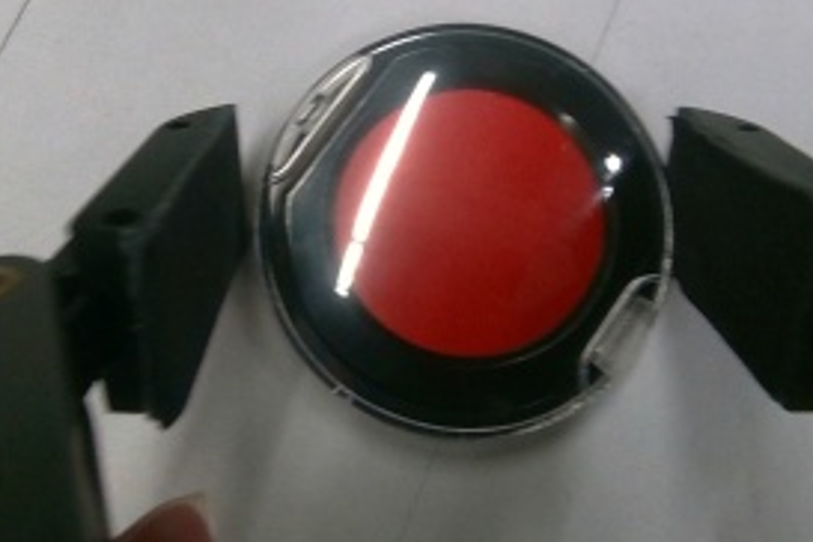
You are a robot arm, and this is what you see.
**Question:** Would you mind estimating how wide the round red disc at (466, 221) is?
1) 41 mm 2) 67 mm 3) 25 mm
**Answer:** 1)

